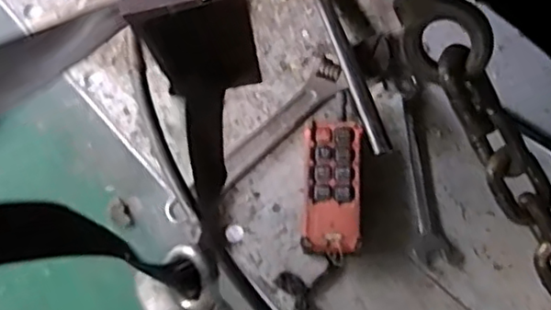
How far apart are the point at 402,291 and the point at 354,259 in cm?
6.7

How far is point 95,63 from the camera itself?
2.952 ft

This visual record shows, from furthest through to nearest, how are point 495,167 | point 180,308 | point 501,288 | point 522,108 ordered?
1. point 522,108
2. point 501,288
3. point 180,308
4. point 495,167

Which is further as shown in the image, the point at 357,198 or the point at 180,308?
the point at 357,198

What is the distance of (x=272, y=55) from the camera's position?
87.9 cm

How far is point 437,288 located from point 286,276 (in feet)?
0.588

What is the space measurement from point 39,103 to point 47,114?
3.0 cm

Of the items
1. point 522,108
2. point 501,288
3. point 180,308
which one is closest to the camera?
point 180,308

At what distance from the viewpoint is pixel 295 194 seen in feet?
2.636

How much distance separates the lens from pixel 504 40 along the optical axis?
2.836 feet

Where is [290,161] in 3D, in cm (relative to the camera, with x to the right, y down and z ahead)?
(2.0, 0.8, 81.9)

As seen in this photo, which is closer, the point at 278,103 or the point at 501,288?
the point at 501,288

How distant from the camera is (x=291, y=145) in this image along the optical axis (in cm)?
82.5

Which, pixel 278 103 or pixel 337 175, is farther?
pixel 278 103

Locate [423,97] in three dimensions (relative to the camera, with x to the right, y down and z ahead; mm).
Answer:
(197, -75, 833)

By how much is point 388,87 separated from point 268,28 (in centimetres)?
19.1

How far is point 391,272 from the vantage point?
75.5 centimetres

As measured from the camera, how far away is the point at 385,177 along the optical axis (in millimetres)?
795

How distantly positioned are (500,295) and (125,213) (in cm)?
87.9

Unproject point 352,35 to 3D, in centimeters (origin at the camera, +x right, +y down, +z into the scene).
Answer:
(10.9, -16.8, 89.1)

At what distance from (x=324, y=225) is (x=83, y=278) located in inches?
29.95

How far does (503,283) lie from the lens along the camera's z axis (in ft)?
2.459

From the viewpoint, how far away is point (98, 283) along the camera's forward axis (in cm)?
132.8
